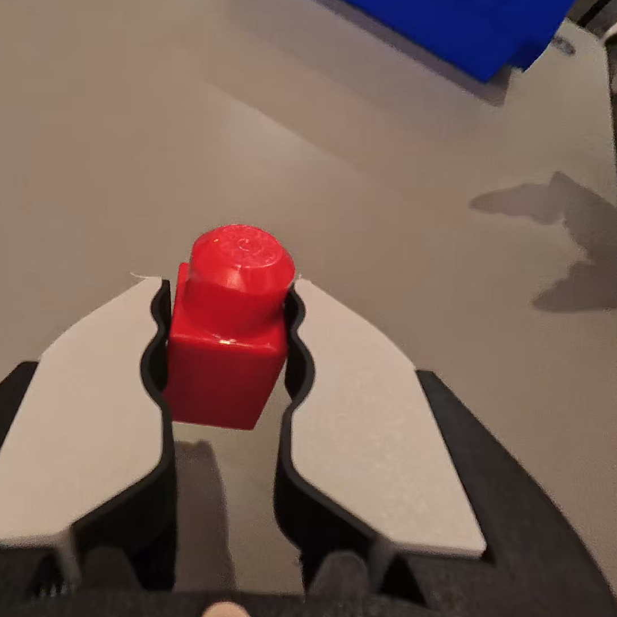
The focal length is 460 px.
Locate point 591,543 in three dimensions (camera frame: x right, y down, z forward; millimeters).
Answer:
(146, 129, 276)

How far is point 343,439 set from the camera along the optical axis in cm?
7.9

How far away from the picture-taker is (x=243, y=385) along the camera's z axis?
12.5cm

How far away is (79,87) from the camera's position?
0.900ft

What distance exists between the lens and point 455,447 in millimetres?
81

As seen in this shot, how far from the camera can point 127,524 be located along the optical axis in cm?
6.4

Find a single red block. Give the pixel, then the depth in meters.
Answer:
(225,354), 0.115 meters

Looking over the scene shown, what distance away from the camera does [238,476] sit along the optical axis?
8.14 inches

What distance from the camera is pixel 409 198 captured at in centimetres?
35.6

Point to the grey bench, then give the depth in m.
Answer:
(98, 140), 0.262 m

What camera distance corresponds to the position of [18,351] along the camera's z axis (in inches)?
7.38

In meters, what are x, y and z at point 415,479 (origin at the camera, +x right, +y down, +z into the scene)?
(0.015, 0.027, 0.074)
